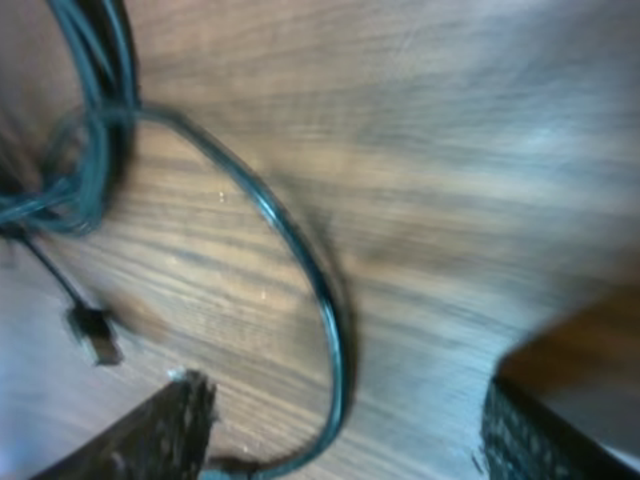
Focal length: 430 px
The side of the gripper that the black plug at (92, 331) is on is the left.
For the fingertips to be even with the black plug at (92, 331), the arm must advance 6.3 cm.
